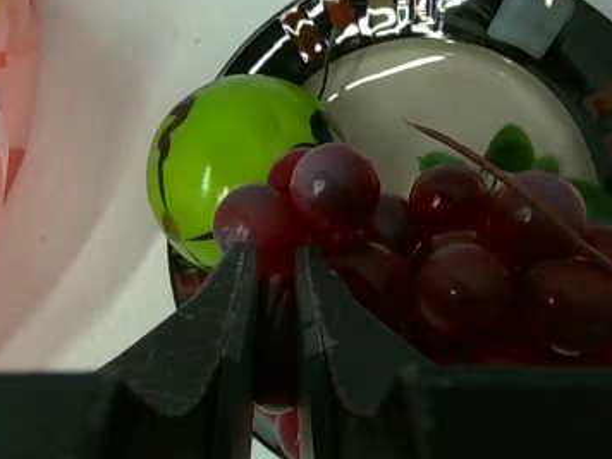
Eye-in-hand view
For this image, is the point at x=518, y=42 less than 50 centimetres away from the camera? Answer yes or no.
yes

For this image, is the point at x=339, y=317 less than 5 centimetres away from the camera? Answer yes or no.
no

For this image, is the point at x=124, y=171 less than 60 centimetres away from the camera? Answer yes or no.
yes

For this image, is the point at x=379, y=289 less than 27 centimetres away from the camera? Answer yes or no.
yes

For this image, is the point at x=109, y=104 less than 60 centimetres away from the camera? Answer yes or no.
yes

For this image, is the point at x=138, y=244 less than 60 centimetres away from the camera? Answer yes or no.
yes

